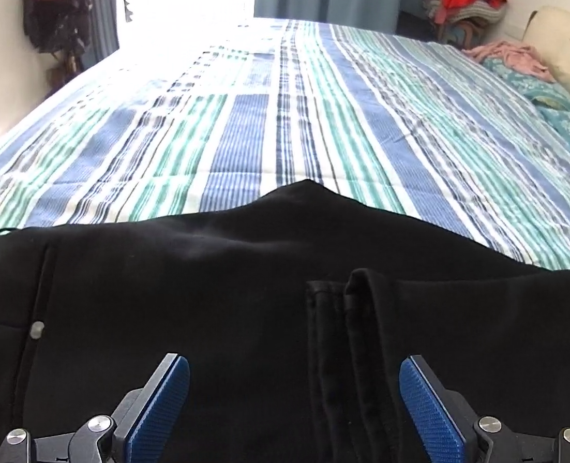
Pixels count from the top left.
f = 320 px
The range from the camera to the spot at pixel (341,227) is 24.1 cm.
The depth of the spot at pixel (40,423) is 11.5 cm.
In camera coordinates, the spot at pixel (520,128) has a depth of 64.5 cm.
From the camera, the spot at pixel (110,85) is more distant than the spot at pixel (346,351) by 39.7 cm.
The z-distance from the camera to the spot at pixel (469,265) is 22.8 cm.
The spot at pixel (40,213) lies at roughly 27.0 cm from the camera.
